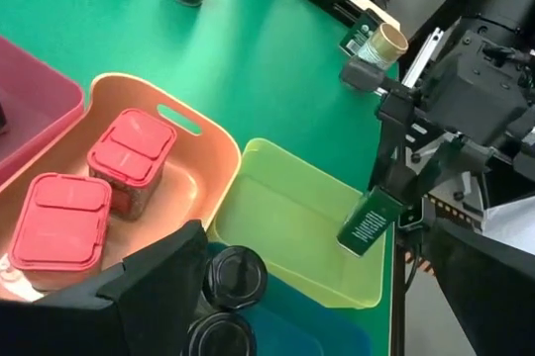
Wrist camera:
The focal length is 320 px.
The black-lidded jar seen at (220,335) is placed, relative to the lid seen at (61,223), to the right in this shot.
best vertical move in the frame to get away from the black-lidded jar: up
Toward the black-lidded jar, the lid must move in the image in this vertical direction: down.
